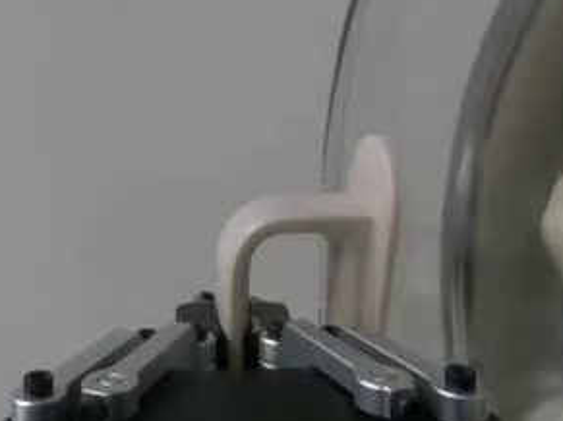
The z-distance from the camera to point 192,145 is 48.0 centimeters.
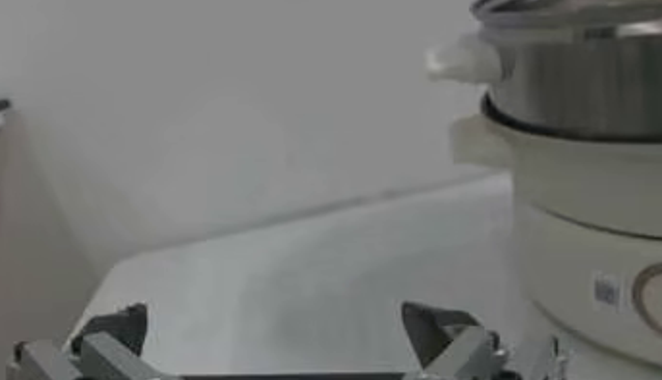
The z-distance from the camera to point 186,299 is 60.3 centimeters.
